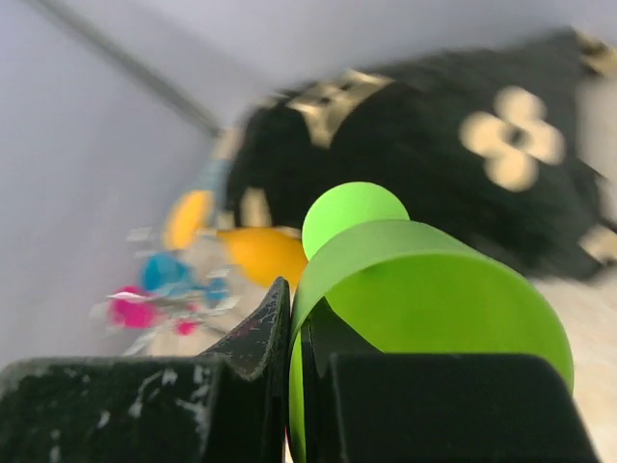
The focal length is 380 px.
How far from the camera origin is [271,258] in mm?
471

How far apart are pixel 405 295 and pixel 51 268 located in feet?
2.818

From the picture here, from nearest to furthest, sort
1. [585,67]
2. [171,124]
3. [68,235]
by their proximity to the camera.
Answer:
[585,67]
[68,235]
[171,124]

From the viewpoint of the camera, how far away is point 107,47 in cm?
84.7

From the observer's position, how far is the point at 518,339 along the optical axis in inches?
5.20

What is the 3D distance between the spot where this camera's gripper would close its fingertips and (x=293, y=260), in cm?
34.1

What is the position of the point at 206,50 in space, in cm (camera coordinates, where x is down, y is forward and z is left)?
(-39.2, 79.9, 21.6)

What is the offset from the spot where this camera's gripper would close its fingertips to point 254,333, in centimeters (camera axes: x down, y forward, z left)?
(0.3, -5.9, 0.9)

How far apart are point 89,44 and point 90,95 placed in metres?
0.110

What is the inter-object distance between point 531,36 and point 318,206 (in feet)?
1.743

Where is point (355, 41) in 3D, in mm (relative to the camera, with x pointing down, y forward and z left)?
(-343, 668, -84)

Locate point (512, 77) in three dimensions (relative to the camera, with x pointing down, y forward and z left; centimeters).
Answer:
(-18.5, 44.1, -24.1)

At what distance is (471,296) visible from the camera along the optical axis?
152mm

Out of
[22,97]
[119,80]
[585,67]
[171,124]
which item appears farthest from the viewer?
[171,124]

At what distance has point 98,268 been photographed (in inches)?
34.38

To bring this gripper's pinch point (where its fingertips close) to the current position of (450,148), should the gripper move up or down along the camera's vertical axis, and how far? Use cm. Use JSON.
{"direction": "up", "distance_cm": 12.2}

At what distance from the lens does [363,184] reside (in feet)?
0.838

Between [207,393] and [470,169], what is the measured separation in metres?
0.459

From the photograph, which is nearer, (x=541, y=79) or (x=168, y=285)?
(x=541, y=79)

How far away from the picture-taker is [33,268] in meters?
0.769

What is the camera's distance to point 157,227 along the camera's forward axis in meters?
0.987

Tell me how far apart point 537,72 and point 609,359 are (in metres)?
0.353

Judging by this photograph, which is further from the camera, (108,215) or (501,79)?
(108,215)

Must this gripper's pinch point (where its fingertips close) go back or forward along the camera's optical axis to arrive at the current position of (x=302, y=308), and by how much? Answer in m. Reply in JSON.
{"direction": "back", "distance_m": 0.040}

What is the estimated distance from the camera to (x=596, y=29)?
52.8 cm

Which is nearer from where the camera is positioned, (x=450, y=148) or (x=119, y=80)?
(x=450, y=148)

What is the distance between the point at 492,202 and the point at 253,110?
44.3cm
